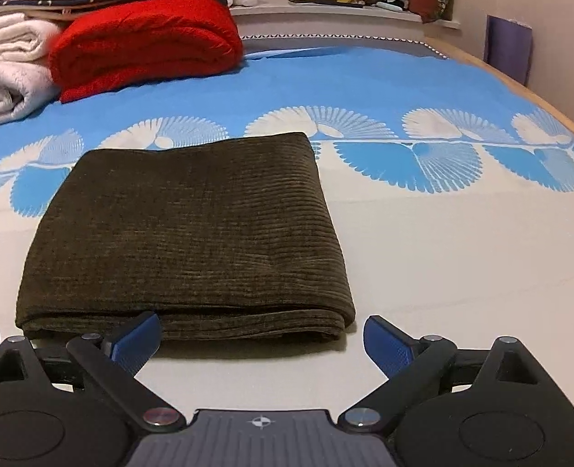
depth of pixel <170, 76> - 86 centimeters
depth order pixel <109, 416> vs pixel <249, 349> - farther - pixel <249, 349>
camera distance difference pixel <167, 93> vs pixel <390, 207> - 35 centimeters
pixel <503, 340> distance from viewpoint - 8 centimeters
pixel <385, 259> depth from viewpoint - 36 centimeters
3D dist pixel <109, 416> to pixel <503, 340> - 10 centimeters
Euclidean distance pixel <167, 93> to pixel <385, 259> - 70 centimeters
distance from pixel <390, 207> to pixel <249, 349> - 26 centimeters
